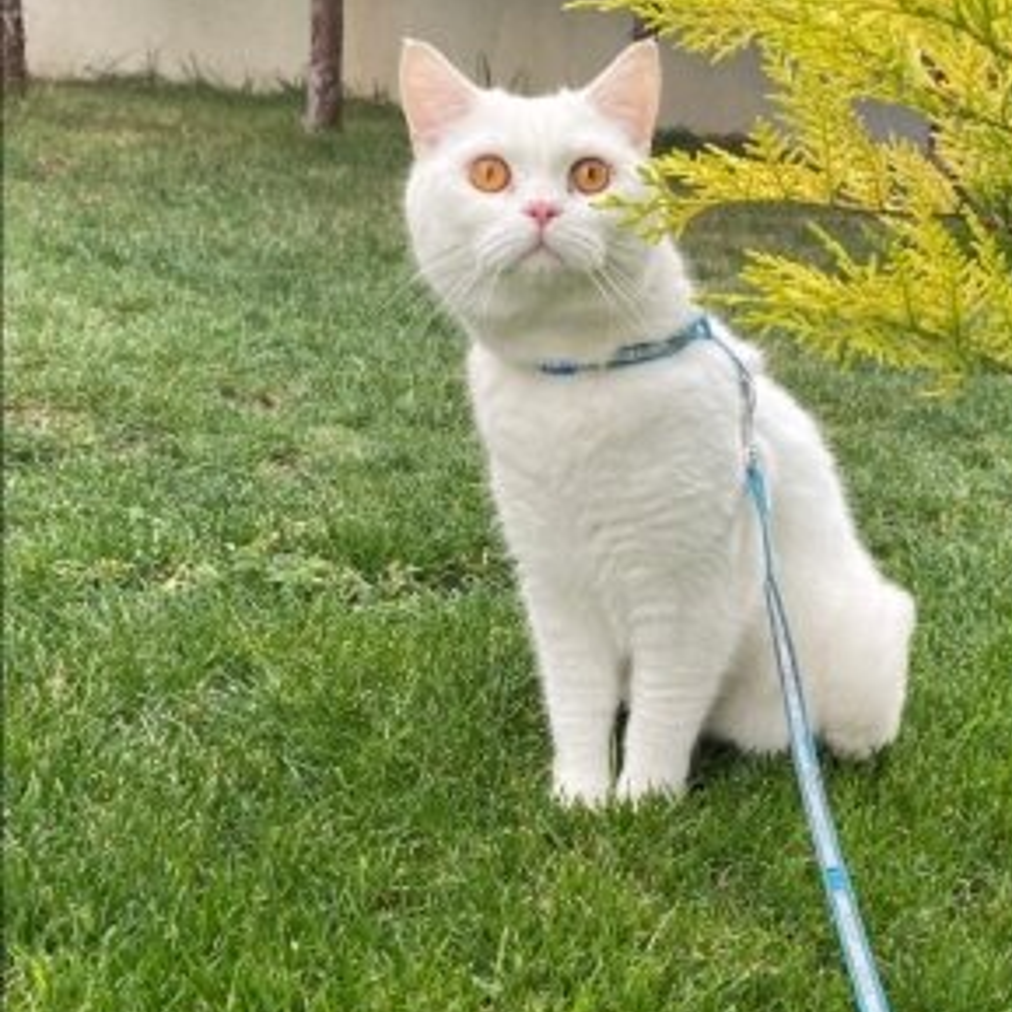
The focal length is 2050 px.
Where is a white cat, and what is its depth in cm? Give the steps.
Pixel: (635, 449)
Edges: (425, 43), (768, 751)
Apparent size = sqrt((768 - 425)^2 + (751 - 43)^2) = 787 px
True size ≈ 35.0 cm
Distance = focal length * true size / apparent size = 2050 * 35.0 / 787 = 91.2 cm
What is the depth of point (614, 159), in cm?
87.8
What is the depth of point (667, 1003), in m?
0.815
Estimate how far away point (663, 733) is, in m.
0.959
